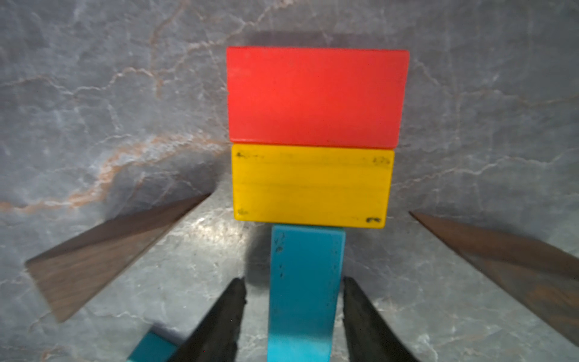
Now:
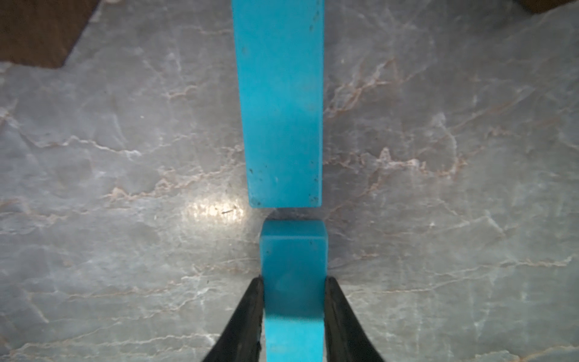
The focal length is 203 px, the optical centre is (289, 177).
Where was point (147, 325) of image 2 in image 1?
out of view
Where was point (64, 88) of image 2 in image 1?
[126, 282]
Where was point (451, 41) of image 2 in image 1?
[437, 289]
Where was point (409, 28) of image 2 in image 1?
[404, 278]
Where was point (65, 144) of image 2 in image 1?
[118, 318]
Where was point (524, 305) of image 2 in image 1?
out of view
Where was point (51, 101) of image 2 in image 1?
[113, 289]
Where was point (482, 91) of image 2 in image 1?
[461, 323]
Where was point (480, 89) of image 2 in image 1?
[460, 322]
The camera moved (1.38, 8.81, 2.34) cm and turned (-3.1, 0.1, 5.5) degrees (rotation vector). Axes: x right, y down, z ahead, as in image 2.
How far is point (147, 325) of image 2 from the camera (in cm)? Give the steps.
In image 1: out of view, so can't triangulate
Depth by eye ≈ 12.0 cm
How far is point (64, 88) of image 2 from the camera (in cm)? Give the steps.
In image 1: (126, 282)
Lens distortion: small, but non-square pixels can throw off triangulation
Depth by eye ≈ 8.5 cm
